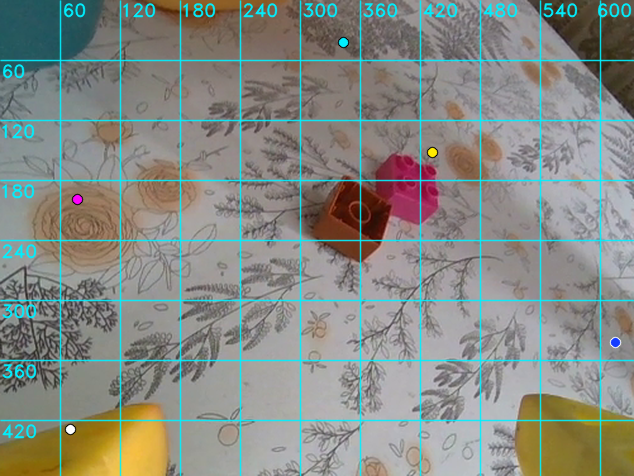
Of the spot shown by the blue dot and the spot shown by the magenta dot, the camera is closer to the spot shown by the magenta dot.
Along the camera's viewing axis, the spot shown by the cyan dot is 366 millimeters out.
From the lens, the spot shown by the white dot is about 80 millimeters away.
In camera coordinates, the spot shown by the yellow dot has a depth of 347 millimeters.
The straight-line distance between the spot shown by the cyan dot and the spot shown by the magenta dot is 235 millimeters.
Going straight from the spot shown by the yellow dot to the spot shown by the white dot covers 307 millimeters.
